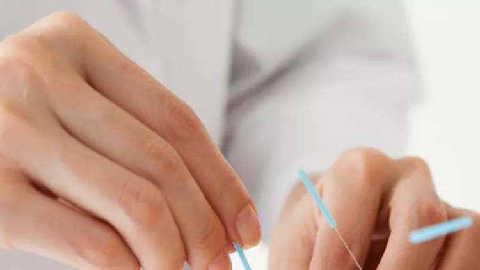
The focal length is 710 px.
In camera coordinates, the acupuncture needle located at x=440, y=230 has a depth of 228 mm.
